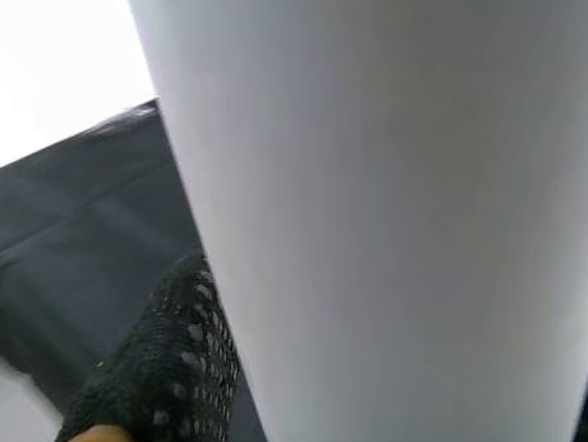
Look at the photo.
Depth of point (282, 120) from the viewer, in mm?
44mm
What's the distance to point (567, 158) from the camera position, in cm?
4.4cm
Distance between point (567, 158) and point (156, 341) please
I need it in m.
0.051m
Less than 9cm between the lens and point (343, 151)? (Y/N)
Y
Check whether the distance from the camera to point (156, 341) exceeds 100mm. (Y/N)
N
